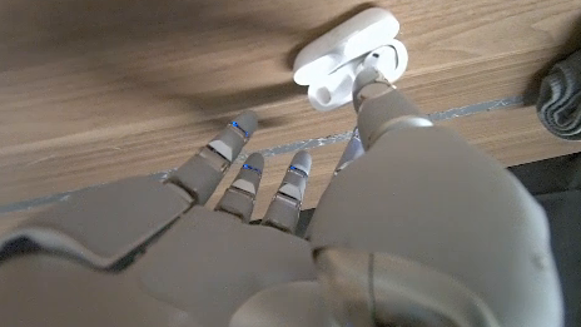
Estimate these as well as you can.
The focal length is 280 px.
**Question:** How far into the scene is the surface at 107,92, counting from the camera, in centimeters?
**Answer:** Around 18 centimeters.

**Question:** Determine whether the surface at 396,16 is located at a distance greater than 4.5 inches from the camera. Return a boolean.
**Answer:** True

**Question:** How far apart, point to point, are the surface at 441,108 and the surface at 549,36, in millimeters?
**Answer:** About 86 millimeters.

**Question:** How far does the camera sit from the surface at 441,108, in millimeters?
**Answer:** 265 millimeters.

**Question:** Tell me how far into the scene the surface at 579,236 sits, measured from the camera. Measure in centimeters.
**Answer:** Depth: 52 centimeters.

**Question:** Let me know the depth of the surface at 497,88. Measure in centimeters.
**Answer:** The camera is 25 centimeters from the surface at 497,88.

